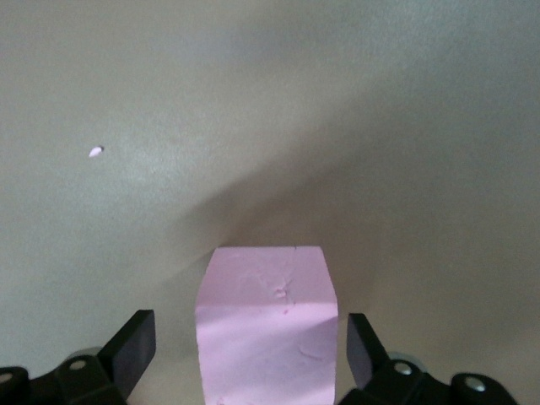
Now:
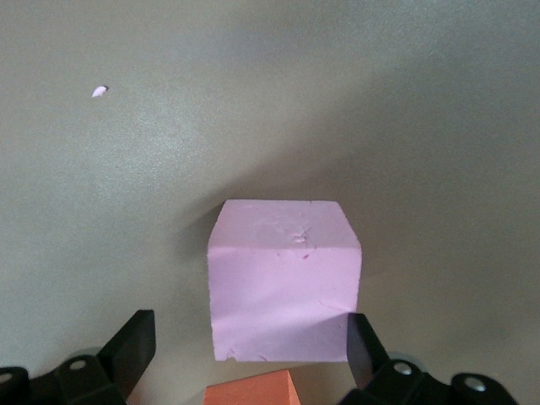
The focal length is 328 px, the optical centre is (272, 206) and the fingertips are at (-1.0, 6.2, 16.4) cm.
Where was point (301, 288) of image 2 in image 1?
[283, 340]
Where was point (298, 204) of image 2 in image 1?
[283, 251]
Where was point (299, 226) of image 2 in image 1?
[282, 278]
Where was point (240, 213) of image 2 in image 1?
[228, 263]
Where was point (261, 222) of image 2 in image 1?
[247, 274]
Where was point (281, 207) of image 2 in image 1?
[266, 256]
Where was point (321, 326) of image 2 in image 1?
[303, 373]
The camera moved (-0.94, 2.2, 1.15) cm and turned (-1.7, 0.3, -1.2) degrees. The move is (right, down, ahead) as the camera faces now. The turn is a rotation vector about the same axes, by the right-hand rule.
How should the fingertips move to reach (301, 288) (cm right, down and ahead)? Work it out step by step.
Match in image 1: (283, 340)
Lens distortion: small
Corrected for the turn = (283, 340) rotated by (1.7, -0.3, 1.2) degrees = (278, 329)
Parallax in y = 329 - 288 = 41 px
Pixels from centre = 329 - 206 = 123 px
Depth = (focal length × move down - pixels from centre × move ahead) / parallax = (328 × 2.2 - 123 × 1.15) / 41 = (721.6 - 141.45) / 41 = 580.15 / 41 = 14.1 cm
Right of the camera = (x - centre x) × depth / focal length = (301 - 272) × 14.1 / 328 = 1.2 cm
Down from the camera = (y - centre y) × depth / focal length = (288 - 206) × 14.1 / 328 = 3.5 cm
Offset = (right, down, depth) - fingertips = (1.2, 3.5, 14.1) - (-1.0, 6.2, 16.4) = (2.2, -2.7, -2.3) cm
If I closed now, would that point be between the fingertips? no
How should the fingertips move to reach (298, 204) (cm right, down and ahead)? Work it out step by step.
Match in image 1: (283, 251)
Lens distortion: small
Corrected for the turn = (283, 251) rotated by (1.7, -0.3, 1.2) degrees = (280, 241)
Parallax in y = 241 - 204 = 37 px
Pixels from centre = 241 - 206 = 35 px
Depth = (focal length × move down - pixels from centre × move ahead) / parallax = (328 × 2.2 - 35 × 1.15) / 37 = (721.6 - 40.25) / 37 = 681.35 / 37 = 18.4 cm
Right of the camera = (x - centre x) × depth / focal length = (298 - 272) × 18.4 / 328 = 1.5 cm
Down from the camera = (y - centre y) × depth / focal length = (204 - 206) × 18.4 / 328 = -0.1 cm
Offset = (right, down, depth) - fingertips = (1.5, -0.1, 18.4) - (-1.0, 6.2, 16.4) = (2.5, -6.3, 2.0) cm
If I closed now, would that point be between the fingertips? no
